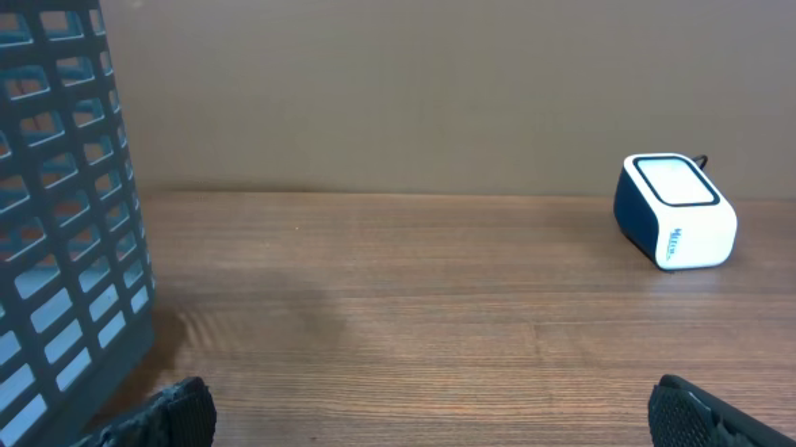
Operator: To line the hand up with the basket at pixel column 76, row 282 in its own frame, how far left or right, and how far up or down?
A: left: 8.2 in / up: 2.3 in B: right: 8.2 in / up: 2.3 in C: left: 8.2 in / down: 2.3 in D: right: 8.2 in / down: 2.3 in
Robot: C
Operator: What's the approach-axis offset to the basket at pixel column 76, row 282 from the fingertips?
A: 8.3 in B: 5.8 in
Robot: B
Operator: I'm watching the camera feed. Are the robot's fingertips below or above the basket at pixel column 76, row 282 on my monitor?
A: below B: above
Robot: A
